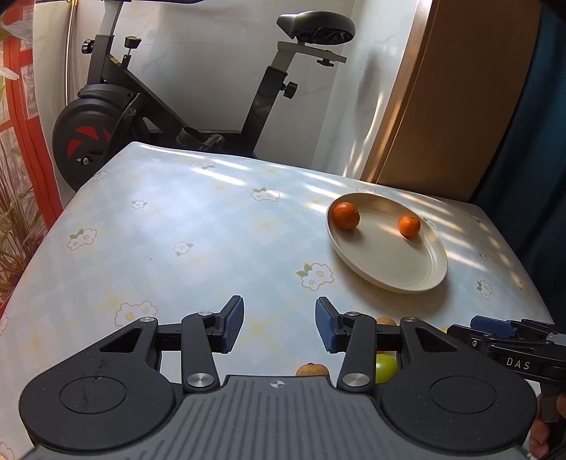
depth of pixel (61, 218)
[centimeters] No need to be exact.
Around 30 cm.
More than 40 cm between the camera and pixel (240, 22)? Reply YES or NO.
YES
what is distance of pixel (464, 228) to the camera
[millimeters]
It's about 467 mm away.
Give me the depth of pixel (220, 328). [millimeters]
About 100 mm from the camera.
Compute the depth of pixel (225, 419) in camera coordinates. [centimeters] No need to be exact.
Close to 5 cm.
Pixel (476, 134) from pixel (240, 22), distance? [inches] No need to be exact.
Best guess: 35 in.
